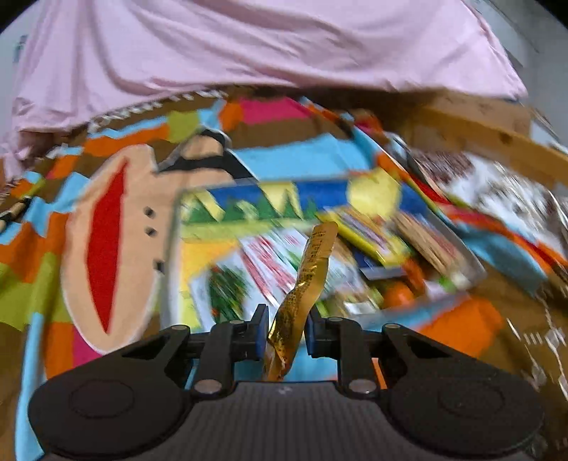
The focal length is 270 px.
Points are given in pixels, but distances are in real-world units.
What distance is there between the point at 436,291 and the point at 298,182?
0.845 feet

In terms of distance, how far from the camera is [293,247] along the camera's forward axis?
274mm

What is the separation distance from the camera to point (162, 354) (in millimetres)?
72

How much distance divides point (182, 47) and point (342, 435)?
70.1 cm

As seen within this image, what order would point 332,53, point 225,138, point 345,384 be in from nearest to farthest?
1. point 345,384
2. point 225,138
3. point 332,53

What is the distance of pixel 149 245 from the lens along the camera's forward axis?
0.29 m

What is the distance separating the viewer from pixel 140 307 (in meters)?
0.23

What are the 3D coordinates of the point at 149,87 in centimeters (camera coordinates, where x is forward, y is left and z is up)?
(44.1, 29.8, 34.8)

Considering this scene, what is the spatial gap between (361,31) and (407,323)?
0.62 meters

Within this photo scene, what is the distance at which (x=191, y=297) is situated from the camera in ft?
0.85

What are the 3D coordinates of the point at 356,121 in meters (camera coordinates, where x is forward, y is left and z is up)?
(0.579, -0.176, 0.309)

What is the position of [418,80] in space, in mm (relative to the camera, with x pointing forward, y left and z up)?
(505, -337, 421)

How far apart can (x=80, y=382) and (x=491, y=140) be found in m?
0.67

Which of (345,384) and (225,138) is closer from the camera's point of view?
(345,384)

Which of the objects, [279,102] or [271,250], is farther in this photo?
[279,102]

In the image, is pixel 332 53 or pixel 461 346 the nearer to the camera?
pixel 461 346

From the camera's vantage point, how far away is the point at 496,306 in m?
0.23

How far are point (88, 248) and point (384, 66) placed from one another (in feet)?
2.31

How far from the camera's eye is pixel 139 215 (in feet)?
1.04

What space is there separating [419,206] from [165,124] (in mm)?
457

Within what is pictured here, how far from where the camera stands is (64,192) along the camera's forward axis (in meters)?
0.27

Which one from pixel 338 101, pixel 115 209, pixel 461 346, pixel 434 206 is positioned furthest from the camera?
pixel 338 101

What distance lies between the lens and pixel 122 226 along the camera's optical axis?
0.957 ft
